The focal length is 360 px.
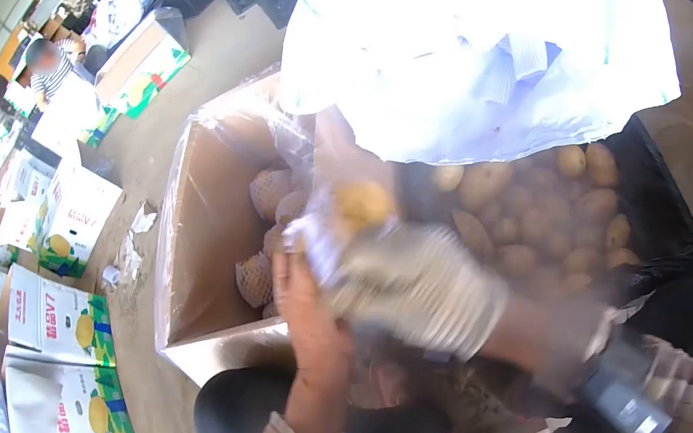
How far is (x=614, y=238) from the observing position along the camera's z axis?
18.68 inches

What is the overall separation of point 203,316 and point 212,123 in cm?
37.8

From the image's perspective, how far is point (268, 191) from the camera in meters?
0.780

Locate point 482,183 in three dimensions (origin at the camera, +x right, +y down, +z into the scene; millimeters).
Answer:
(217, -59, 554)

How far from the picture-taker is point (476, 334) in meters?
0.206

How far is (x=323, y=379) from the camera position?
0.284m

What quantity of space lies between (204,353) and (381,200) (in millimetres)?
330

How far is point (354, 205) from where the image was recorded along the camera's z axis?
0.315m

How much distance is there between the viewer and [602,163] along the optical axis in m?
0.481

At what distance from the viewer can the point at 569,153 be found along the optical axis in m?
0.506

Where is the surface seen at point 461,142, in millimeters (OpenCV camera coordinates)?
(160, -111, 494)

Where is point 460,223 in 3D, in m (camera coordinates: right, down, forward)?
(0.174, 0.008, 0.533)

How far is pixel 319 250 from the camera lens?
26.6 centimetres

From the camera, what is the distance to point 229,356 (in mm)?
446
